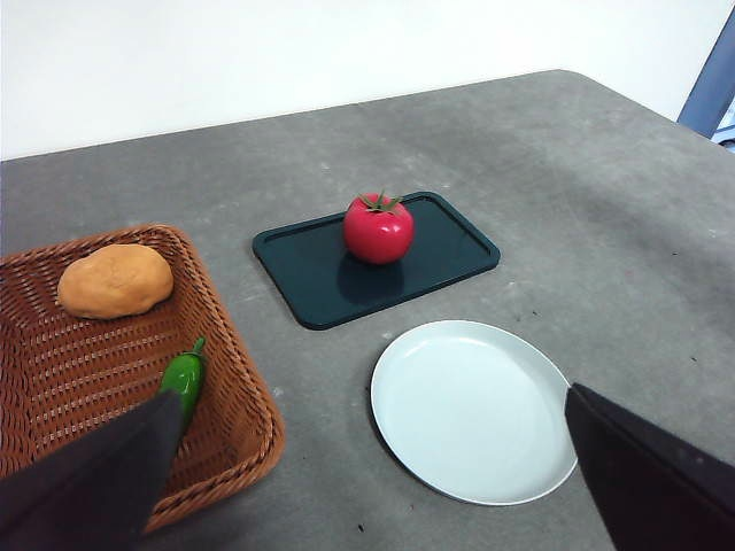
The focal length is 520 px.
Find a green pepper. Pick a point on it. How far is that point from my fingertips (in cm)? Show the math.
Where the fingertips would meet: pixel (380, 401), depth ≈ 12.3 cm
Green pepper: pixel (185, 372), depth ≈ 41.9 cm
Ahead = object depth - fingertip depth = 41.9 - 12.3 = 29.6 cm
Right of the fingertips ≈ -15.3 cm
Down from the fingertips ≈ 4.8 cm
Straight-line distance = sqrt(ahead^2 + right^2 + down^2) = sqrt(29.6^2 + (-15.3)^2 + 4.8^2) = 33.7 cm
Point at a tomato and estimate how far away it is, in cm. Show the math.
Location: (378, 227)
Edge pixels: (342, 229), (414, 229)
Span in the image = 414 - 342 = 72 px
Real span ≈ 7.9 cm
Distance from the camera = focal length * real span / span in the image = 520 * 7.9 / 72 = 57.1 cm
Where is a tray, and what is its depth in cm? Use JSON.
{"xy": [311, 274], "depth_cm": 57.6}
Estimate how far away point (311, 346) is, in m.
0.508
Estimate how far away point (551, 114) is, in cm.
96.2
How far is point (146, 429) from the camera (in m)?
0.105
